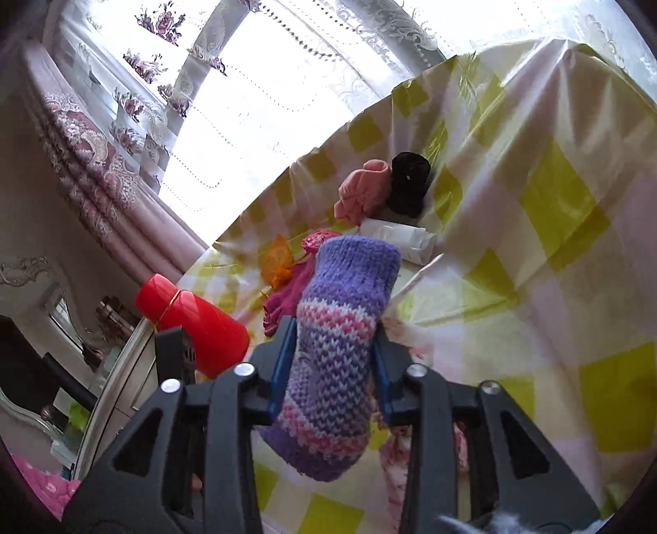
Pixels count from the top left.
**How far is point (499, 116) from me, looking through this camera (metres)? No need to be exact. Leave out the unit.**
0.13

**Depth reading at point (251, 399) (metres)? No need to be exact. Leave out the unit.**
0.07

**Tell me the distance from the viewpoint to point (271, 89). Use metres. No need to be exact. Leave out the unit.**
0.43

